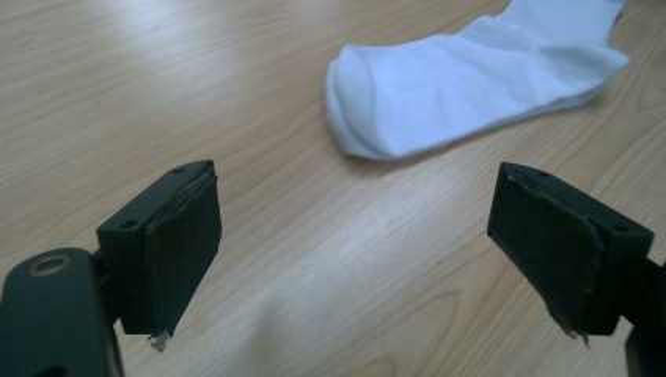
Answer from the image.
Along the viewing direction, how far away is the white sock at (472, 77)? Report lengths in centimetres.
20.8cm
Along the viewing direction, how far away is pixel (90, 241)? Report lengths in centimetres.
15.4cm
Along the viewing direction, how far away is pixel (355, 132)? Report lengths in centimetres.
17.1cm
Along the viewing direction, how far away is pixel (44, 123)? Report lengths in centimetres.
19.2cm
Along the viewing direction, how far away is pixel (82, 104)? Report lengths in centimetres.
20.1cm
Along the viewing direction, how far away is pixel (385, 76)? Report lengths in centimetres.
20.8cm
